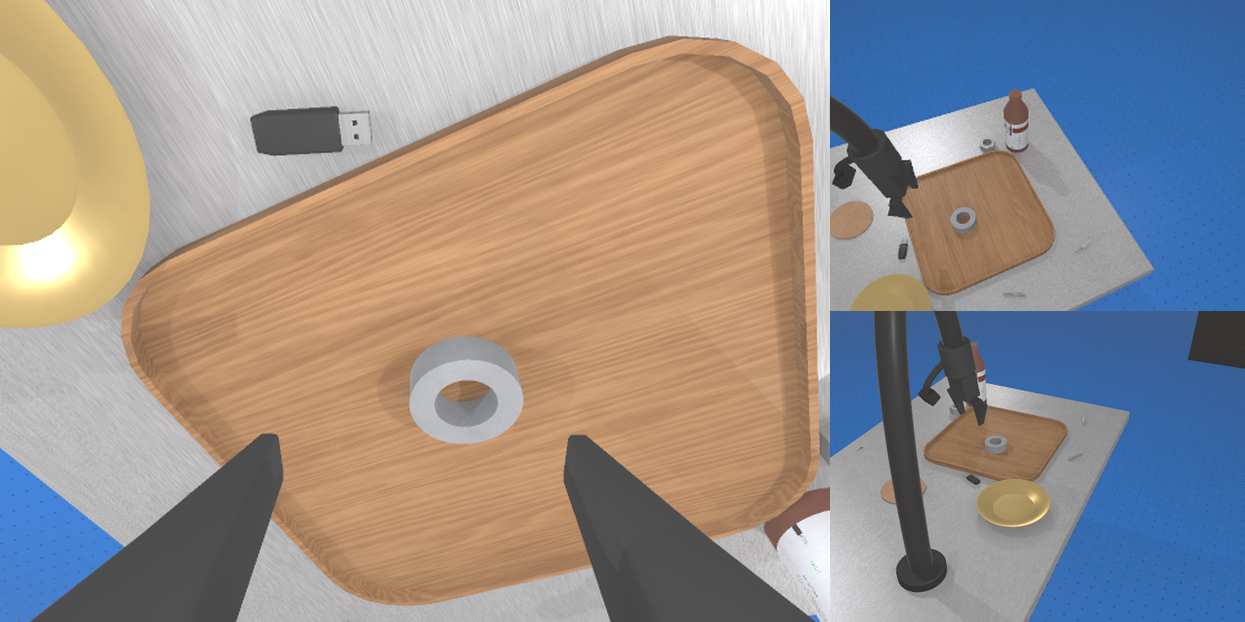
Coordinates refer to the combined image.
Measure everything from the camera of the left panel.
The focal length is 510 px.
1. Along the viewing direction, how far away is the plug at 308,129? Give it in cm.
around 19.8 cm
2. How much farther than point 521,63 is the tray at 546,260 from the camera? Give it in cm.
around 4.2 cm
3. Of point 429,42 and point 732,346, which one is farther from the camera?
point 732,346
